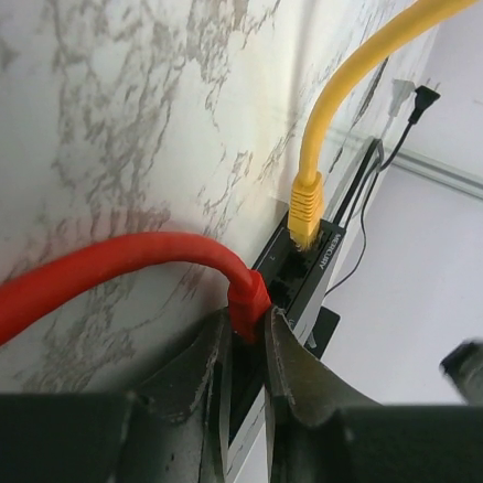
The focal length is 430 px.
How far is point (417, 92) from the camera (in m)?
0.538
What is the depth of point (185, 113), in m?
0.075
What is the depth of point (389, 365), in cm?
75.3
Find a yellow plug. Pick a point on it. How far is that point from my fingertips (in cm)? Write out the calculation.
Where the fingertips would meet: at (246, 320), depth ≈ 14.9 cm
Yellow plug: at (307, 195), depth ≈ 14.7 cm
Forward = object depth − fingertip depth = 14.7 − 14.9 = -0.2 cm
Right of the fingertips ≈ 2.1 cm
Down from the fingertips ≈ -4.3 cm
Total distance = √(forward² + right² + down²) = √((-0.2)² + 2.1² + (-4.3)²) = 4.8 cm
